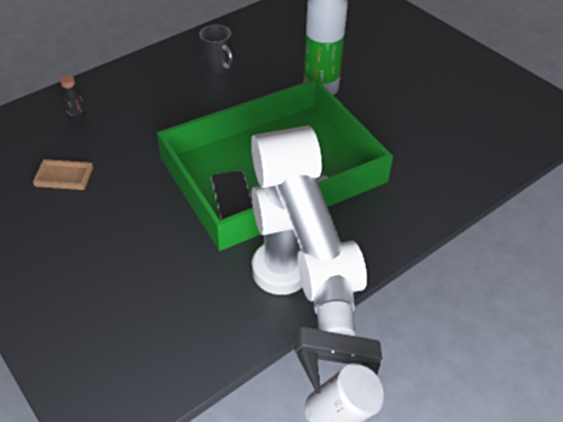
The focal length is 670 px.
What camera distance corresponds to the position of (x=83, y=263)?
4.176ft

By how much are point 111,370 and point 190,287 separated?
8.25 inches

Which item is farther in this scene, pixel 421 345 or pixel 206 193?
pixel 421 345

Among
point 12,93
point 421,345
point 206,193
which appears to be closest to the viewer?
point 206,193

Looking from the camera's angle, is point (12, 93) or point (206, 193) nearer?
point (206, 193)

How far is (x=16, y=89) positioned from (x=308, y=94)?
1667mm

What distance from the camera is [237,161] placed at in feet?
4.816

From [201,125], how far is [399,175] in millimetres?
445

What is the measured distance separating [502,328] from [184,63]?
120.1 cm

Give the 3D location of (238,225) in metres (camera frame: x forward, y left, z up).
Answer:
(1.277, 0.082, -0.028)

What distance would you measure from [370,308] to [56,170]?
3.426 ft

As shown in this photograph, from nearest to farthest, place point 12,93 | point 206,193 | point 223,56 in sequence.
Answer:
point 206,193 → point 223,56 → point 12,93

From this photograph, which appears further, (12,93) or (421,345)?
(12,93)

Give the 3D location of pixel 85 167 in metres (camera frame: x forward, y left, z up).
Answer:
(1.443, 0.427, 0.095)

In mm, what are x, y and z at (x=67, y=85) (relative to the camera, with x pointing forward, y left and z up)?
(1490, 483, 282)

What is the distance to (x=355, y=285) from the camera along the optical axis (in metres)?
1.069

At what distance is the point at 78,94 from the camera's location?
4.975ft

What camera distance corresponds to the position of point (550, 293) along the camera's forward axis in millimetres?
2095

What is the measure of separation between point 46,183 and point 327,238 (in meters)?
0.675

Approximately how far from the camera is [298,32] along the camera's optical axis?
1819 mm

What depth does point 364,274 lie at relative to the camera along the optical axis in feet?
3.487

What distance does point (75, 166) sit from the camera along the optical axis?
56.80 inches

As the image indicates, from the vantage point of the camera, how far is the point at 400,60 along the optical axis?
173.8cm
